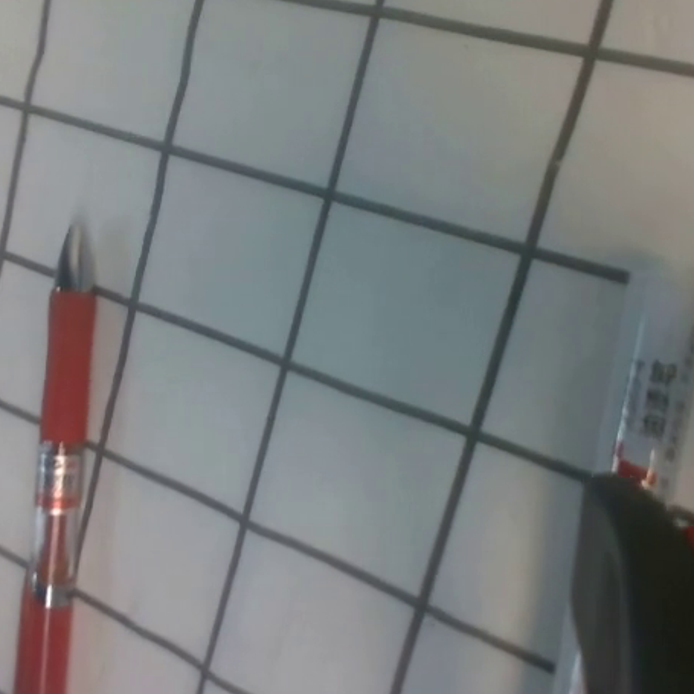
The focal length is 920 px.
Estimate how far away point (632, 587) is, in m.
0.085
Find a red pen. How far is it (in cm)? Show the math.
Position in the image: (43, 621)
Edges: (38, 473), (83, 476)
Apparent size = sqrt((83 - 38)**2 + (476 - 473)**2) = 45 px
Actual size ~ 1.2 cm
Depth = focal length * actual size / apparent size = 920 * 1.2 / 45 = 24.5 cm
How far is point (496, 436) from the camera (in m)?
0.205
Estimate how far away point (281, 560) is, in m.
0.234
